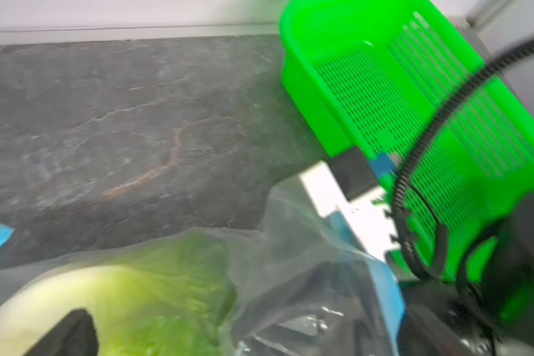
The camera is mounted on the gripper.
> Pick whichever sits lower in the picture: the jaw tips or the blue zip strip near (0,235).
The jaw tips
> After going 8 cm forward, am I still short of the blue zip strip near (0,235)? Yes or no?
Yes
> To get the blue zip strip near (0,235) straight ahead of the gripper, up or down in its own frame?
down
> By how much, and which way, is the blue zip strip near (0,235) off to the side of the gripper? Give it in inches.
left: 7.7
